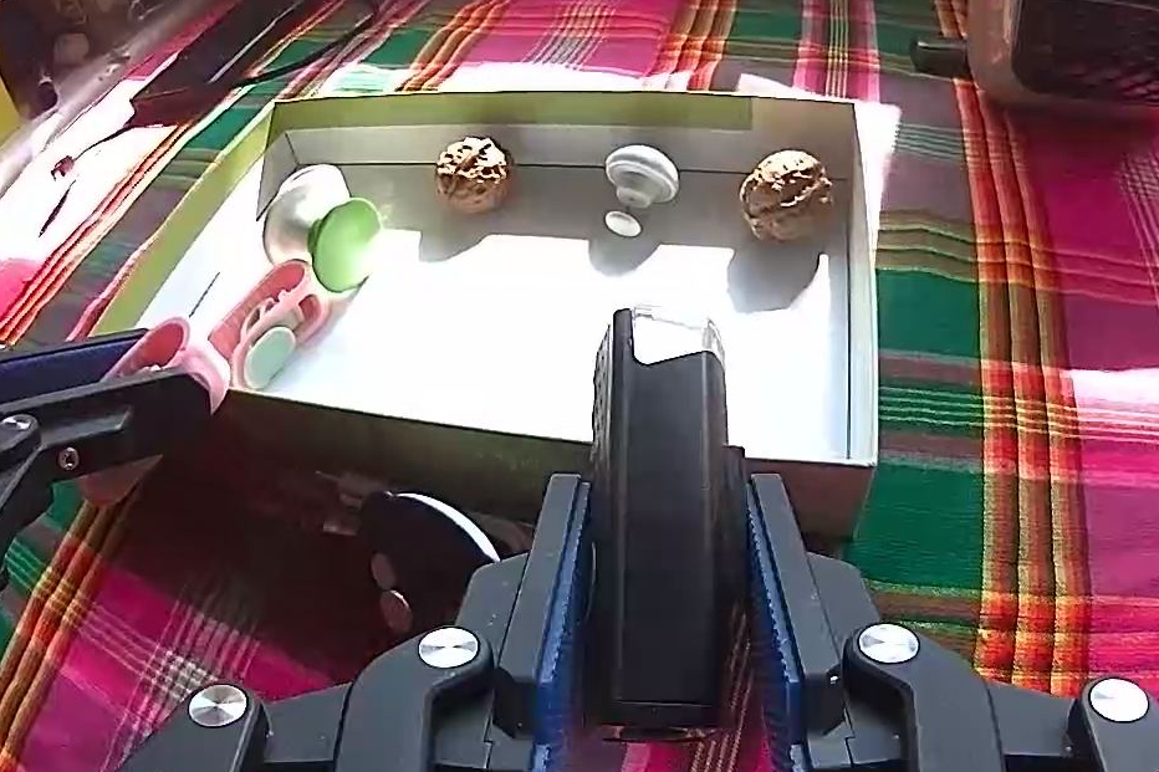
If the robot was trying to centre the walnut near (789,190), did its aim overshoot to the left?
Yes
Suppose the robot wants the walnut dead centre in its view. Should it rotate the camera right or left?
Right
